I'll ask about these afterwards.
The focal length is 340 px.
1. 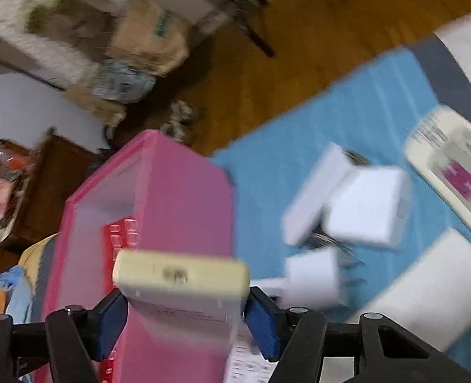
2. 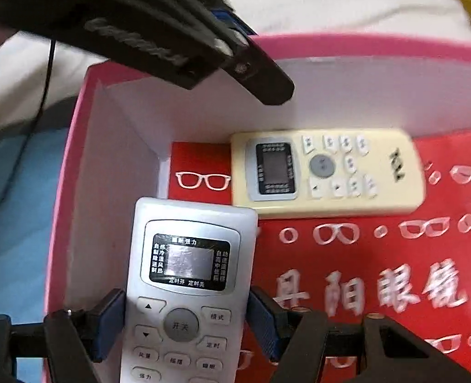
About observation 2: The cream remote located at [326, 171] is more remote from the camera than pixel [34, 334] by 12.5cm.
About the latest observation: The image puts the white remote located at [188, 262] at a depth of 12.0cm.
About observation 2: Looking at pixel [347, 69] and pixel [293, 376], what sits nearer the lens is pixel [293, 376].
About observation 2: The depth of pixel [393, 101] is 17.7cm.
